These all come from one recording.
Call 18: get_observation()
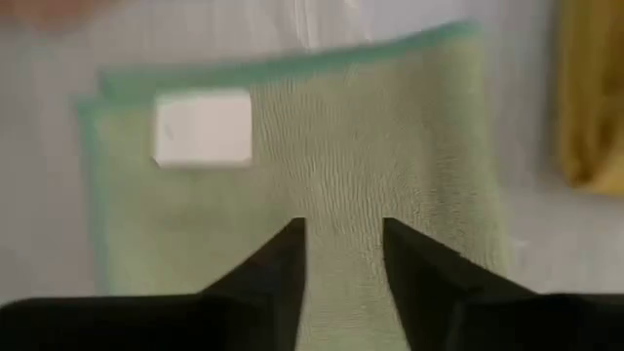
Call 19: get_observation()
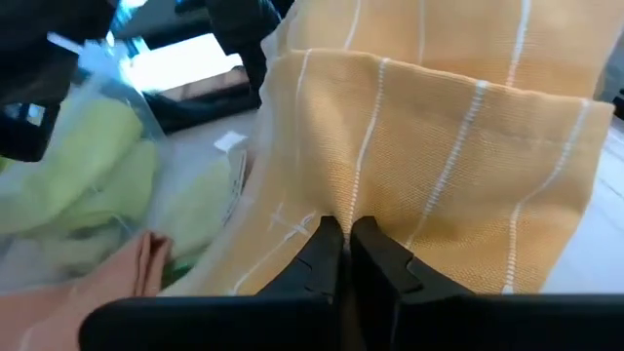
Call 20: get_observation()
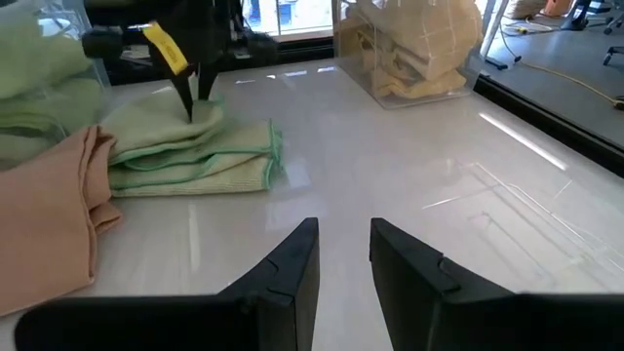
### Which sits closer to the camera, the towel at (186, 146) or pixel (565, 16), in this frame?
towel at (186, 146)

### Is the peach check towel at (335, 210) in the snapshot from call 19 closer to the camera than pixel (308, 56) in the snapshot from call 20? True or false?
True

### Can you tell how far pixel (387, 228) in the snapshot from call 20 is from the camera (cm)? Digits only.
9.6

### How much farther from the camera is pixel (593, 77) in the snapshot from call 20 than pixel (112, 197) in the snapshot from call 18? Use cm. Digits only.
244.9

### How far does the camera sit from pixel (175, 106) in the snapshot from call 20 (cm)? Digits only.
35.5

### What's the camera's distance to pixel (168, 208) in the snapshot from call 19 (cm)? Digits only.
31.0

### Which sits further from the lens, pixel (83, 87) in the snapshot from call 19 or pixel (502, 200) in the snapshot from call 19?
pixel (83, 87) in the snapshot from call 19

